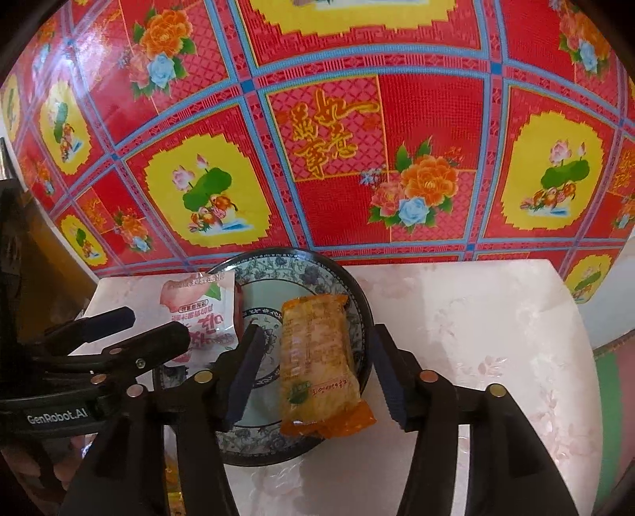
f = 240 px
<question>If you measured from the camera, would the orange packet at pixel (317, 357) or point (359, 209) be closer?</question>
<answer>The orange packet at pixel (317, 357).</answer>
<question>If you measured from the camera, would the plate at pixel (295, 270) or the pouch at pixel (198, 310) be closer?</question>
<answer>The pouch.</answer>
<question>If you measured from the camera, would point (401, 237) or point (332, 318) be closer?</question>
<answer>Point (332, 318).</answer>
<question>Tell me the distance from the viewpoint to point (347, 194). Answer in cm.</question>
<answer>16.5 cm.</answer>
<question>Find the real distance, not the image one, between the plate at pixel (295, 270) and the pouch at pixel (198, 310). Answer in cm.</question>
<answer>8.6 cm.</answer>
<question>What's the length of the vector from point (166, 380) to the orange packet at pixel (317, 357) in cm?</question>
<answer>12.7 cm.</answer>
<question>How far is point (218, 353) from me, looking through this camera in cm?</question>
<answer>15.6 cm.</answer>
<question>How far is point (129, 143) from me, looking through this camera in cm?</question>
<answer>13.8 cm.</answer>
